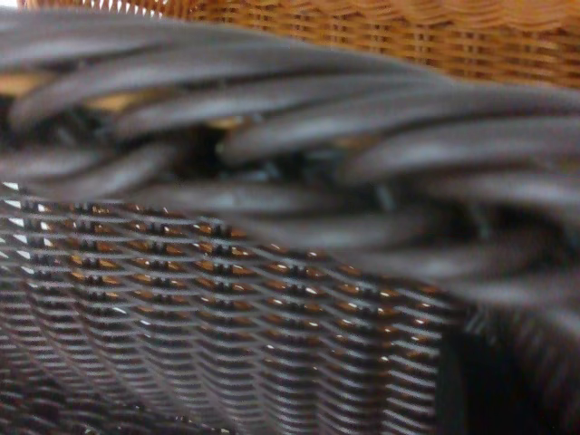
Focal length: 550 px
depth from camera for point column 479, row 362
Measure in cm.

10.7cm

